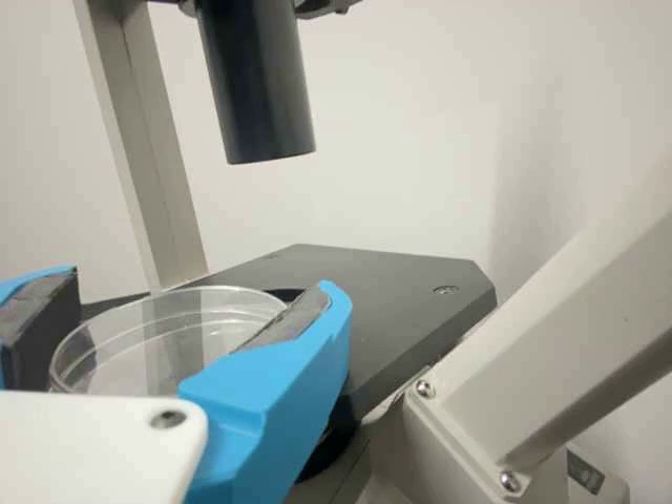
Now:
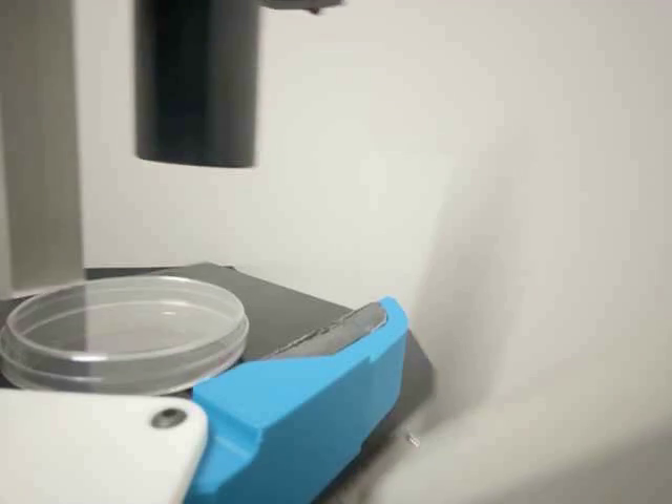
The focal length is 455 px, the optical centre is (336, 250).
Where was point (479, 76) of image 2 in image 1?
[520, 72]
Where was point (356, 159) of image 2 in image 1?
[423, 170]
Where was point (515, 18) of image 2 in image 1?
[541, 15]
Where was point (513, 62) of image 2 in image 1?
[549, 53]
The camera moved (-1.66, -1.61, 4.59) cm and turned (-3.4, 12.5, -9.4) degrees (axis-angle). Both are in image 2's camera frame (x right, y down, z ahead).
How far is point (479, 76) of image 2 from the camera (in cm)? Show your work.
In image 1: (520, 72)
Lens distortion: small
With the camera's turn undone = (520, 72) rotated by (3.4, -12.5, 9.4) degrees = (442, 77)
Parallax in x = 442 - 479 = -37 px
Pixels from centre = 442 - 336 = 106 px
Depth = (focal length · move right - pixels from centre · move ahead) / parallax = (455 · (-1.66) - 106 · 4.59) / (-37) = (-755.3 - 486.54) / (-37) = -1241.84 / (-37) = 33.6 cm
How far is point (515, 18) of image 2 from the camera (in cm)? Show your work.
In image 1: (541, 15)
Lens distortion: small
With the camera's turn undone = (541, 15) rotated by (3.4, -12.5, 9.4) degrees = (470, 27)
Parallax in x = 470 - 515 = -45 px
Pixels from centre = 470 - 336 = 134 px
Depth = (focal length · move right - pixels from centre · move ahead) / parallax = (455 · (-1.66) - 134 · 4.59) / (-45) = (-755.3 - 615.06) / (-45) = -1370.36 / (-45) = 30.5 cm
